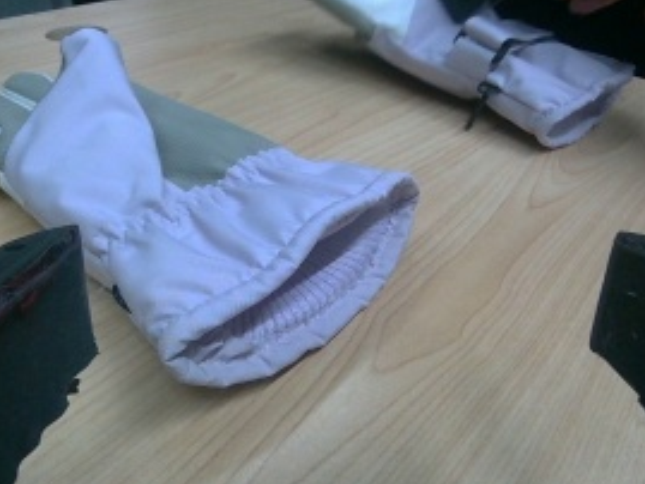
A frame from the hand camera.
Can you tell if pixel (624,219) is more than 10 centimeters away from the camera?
Yep.
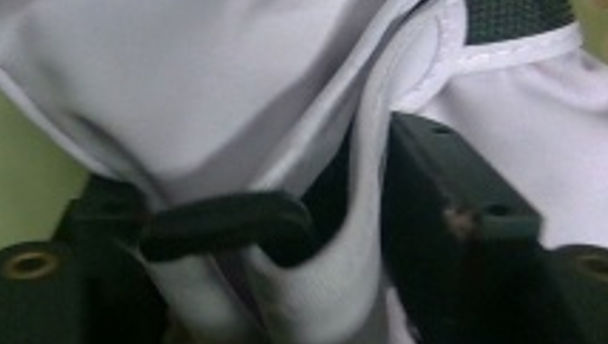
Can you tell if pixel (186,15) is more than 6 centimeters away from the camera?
Yep.
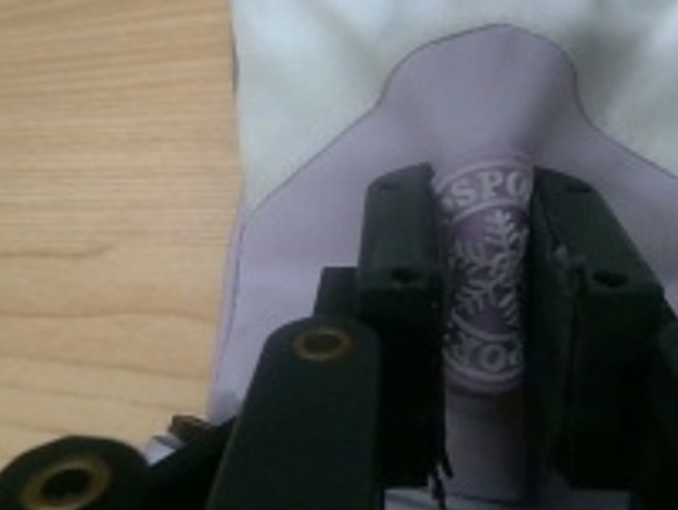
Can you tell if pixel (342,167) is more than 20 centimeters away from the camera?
Nope.
